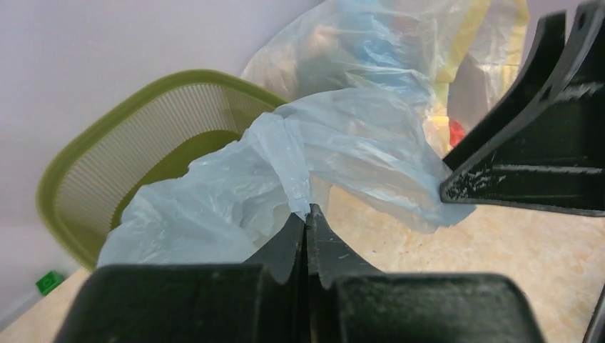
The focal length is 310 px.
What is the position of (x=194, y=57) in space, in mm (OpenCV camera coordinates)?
(-214, -215, 581)

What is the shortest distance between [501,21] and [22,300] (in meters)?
0.969

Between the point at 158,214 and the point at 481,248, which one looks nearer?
the point at 158,214

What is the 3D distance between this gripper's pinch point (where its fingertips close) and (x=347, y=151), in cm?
5.8

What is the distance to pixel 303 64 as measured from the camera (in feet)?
1.753

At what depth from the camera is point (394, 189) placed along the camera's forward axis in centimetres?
19.9

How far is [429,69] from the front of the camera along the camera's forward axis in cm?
46.6

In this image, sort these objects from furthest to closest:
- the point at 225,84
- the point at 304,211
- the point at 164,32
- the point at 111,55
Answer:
the point at 164,32 > the point at 111,55 > the point at 225,84 > the point at 304,211

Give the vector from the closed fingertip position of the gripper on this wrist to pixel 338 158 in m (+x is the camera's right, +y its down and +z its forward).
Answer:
(0.019, -0.027, 0.042)

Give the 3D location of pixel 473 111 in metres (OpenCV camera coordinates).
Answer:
(0.310, -0.113, 0.573)

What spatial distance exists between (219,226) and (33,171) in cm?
44.6

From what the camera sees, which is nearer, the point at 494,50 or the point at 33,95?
the point at 33,95

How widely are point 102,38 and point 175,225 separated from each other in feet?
1.255

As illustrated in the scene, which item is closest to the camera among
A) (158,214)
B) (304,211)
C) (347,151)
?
(304,211)

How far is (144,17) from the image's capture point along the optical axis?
0.481m

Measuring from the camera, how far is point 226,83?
1.291 ft

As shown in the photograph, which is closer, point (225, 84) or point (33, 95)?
point (225, 84)

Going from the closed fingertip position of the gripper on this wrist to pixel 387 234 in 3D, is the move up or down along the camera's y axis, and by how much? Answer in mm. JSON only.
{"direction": "down", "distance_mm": 96}

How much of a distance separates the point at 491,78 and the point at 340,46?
0.266 meters

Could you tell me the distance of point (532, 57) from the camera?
198 mm

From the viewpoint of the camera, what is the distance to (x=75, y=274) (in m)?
0.570

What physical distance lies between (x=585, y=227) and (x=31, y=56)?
0.896 meters

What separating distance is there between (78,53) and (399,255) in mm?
593

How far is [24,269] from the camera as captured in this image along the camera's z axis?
1.773 feet

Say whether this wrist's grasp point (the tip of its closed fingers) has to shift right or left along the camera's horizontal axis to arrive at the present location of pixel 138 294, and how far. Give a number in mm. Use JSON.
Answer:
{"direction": "left", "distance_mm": 18}

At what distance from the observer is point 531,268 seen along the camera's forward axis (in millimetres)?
502

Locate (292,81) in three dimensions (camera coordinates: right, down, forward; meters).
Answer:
(-0.028, -0.161, 0.553)
